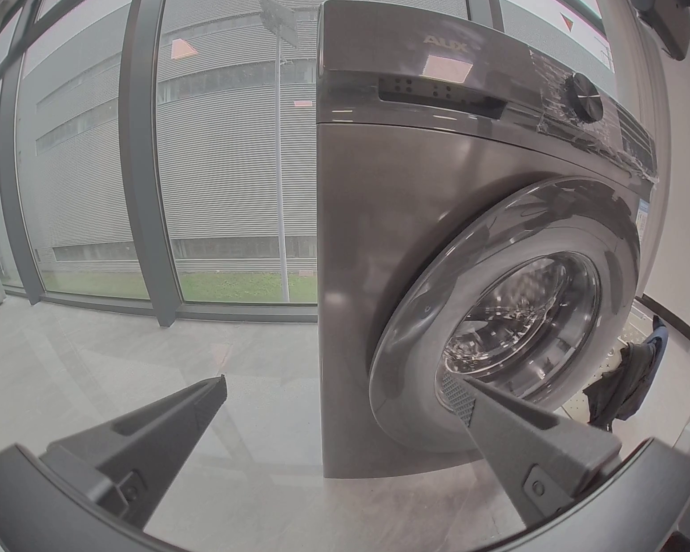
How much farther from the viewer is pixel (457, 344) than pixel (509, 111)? The additional distance from the camera to pixel (457, 344), beyond pixel (509, 111), is 9.2 inches.
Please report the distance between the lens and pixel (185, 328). Pixel (185, 328) appears at a camera distance of 36.7 inches.
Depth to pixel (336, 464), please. Relative to the camera, pixel (336, 464) sits at a depth of 16.3 inches.
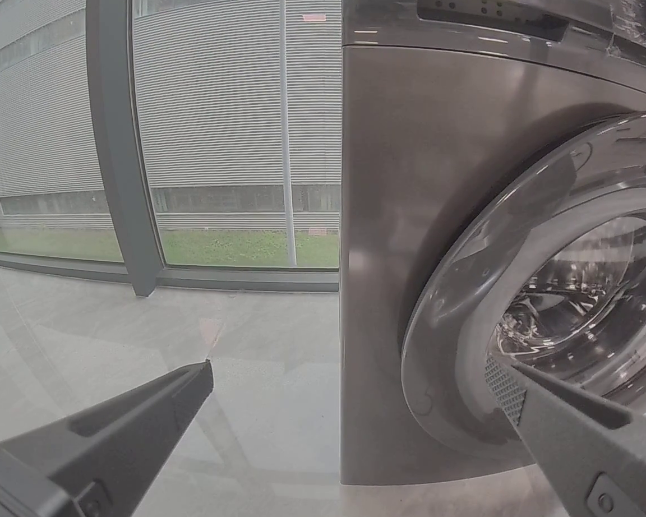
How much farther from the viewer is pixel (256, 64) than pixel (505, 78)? The additional distance from the camera to pixel (256, 64), beyond pixel (505, 78), is 24.5 inches.
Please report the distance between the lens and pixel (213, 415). Pixel (213, 415) appears at a camera distance of 25.9 inches.
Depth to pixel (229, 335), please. Relative to the camera, pixel (229, 335) sits at a depth of 35.7 inches.
